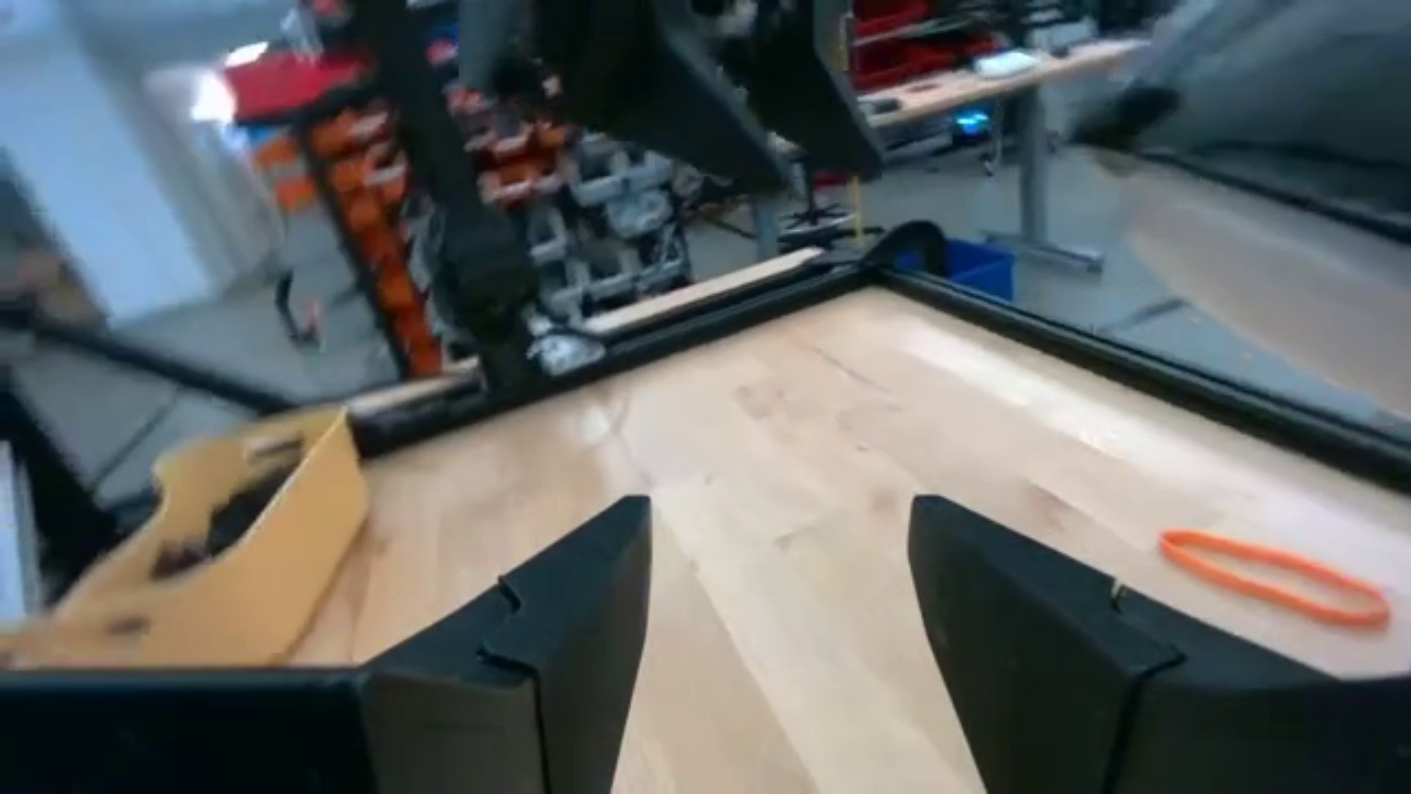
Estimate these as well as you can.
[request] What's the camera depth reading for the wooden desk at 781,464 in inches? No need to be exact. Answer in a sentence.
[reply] The wooden desk at 781,464 lies at roughly 18 in from the camera.
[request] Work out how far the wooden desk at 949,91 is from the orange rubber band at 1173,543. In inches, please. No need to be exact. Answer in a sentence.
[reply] The wooden desk at 949,91 and the orange rubber band at 1173,543 are 98 in apart.
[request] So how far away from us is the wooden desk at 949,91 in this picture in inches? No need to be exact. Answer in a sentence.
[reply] In this image, the depth of the wooden desk at 949,91 is roughly 97 in.
